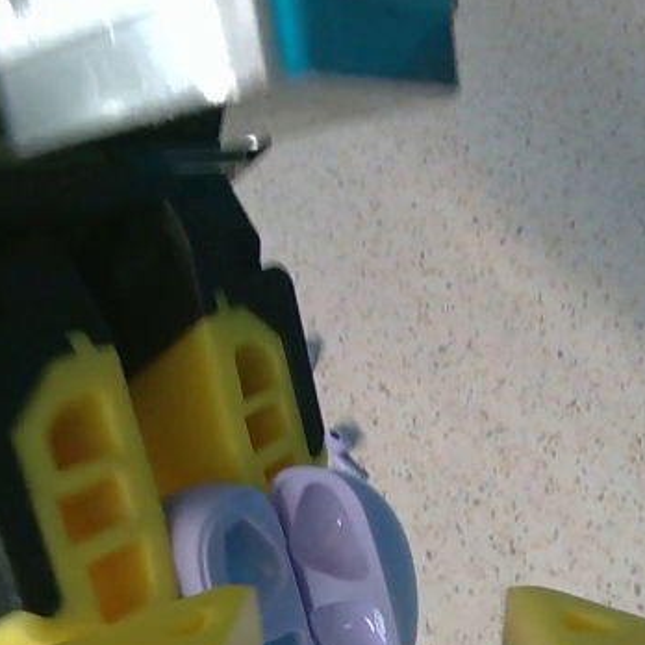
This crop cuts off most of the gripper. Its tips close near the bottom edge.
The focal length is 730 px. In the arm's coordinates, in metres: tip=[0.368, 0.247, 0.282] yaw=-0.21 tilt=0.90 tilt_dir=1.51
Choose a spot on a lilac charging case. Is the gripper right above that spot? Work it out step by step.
Lilac charging case: at (349, 543)
Where the gripper would land: (417, 635)
Gap right in the picture: about -0.010 m
Gap up in the picture: about 0.014 m
Picture right, in the arm's axes = (cos(yaw), sin(yaw)) = (cos(-0.21), sin(-0.21)) = (0.978, -0.208)
Picture up, in the arm's axes = (-sin(yaw), cos(yaw)) = (0.208, 0.978)
Move = gap right * picture right + gap up * picture up = -0.010 * (0.978, -0.208) + 0.014 * (0.208, 0.978) = (-0.007, 0.016) m
Goal = tip + move = (0.368, 0.247) + (-0.007, 0.016) = (0.361, 0.263) m
Distance to move = sqrt((-0.007)^2 + 0.016^2) = 0.017 m
Lined up (within 0.02 m)? 0.017 < 0.02, so yes
